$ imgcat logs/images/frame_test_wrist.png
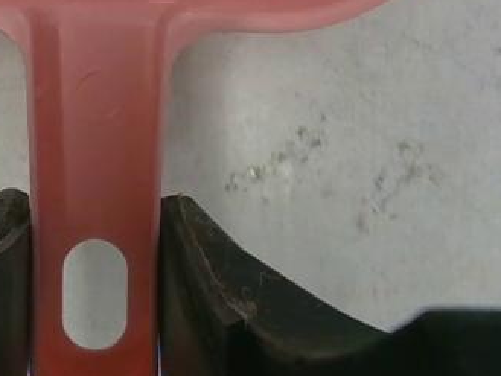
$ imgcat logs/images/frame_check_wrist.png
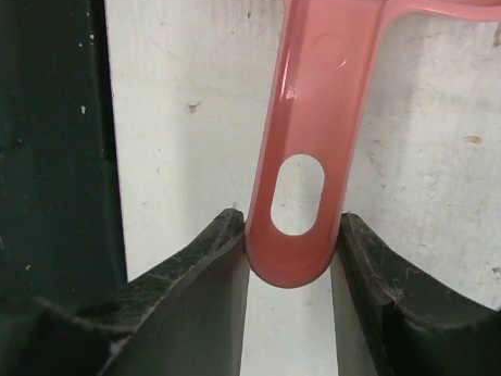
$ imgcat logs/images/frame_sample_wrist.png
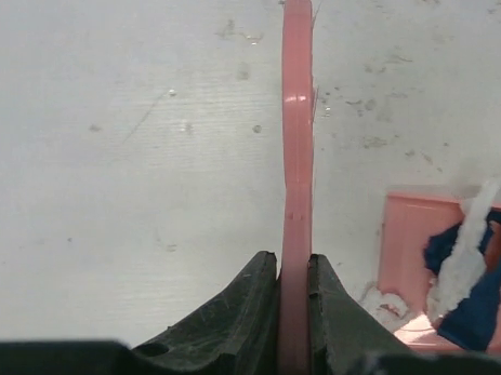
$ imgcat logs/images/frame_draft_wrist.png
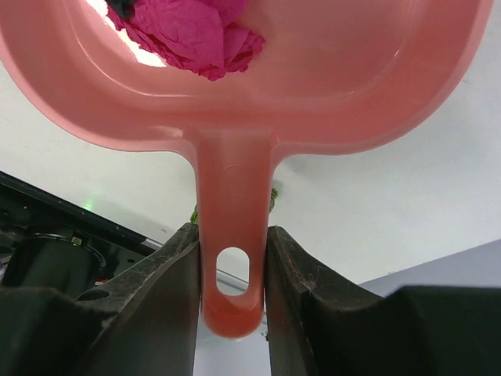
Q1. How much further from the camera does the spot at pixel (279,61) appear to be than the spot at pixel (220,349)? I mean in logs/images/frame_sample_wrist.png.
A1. 33.5 cm more distance.

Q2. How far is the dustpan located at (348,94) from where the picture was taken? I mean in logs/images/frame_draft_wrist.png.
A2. 13.5 cm from the camera.

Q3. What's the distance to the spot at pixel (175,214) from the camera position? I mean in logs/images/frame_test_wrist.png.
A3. I'd estimate 12.5 cm.

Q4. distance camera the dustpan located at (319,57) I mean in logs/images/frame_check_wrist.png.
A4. Looks like 12.1 cm.

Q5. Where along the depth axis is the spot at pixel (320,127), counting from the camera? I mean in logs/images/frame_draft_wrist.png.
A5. It's 12.2 cm away.

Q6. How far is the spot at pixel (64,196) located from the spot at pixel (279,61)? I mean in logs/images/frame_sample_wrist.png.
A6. Around 21.8 cm, point to point.

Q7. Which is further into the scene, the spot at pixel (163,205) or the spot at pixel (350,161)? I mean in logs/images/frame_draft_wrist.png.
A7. The spot at pixel (163,205) is further.

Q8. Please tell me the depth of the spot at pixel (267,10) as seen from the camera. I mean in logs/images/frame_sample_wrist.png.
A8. Depth: 40.8 cm.

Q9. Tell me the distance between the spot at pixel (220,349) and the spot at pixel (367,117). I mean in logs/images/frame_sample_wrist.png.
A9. Somewhere around 35.9 cm.

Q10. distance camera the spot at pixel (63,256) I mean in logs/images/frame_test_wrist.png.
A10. 12.6 cm from the camera.

